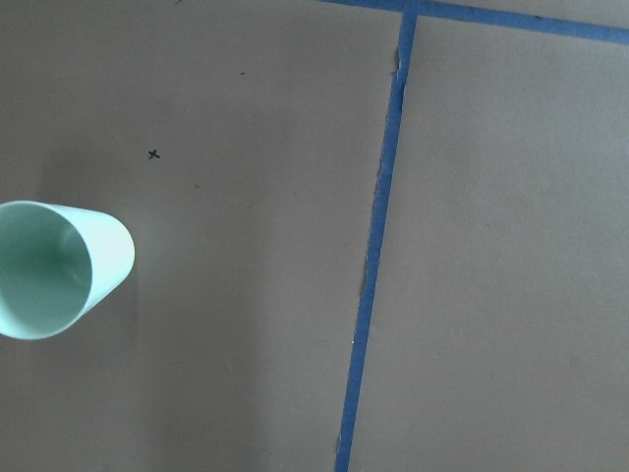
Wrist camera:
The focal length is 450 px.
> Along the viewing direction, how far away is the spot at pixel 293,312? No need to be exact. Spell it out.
Thirty-three centimetres.
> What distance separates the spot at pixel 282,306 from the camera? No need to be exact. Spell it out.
Thirty-three centimetres.
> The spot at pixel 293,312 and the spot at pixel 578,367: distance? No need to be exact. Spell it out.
Twenty-one centimetres.
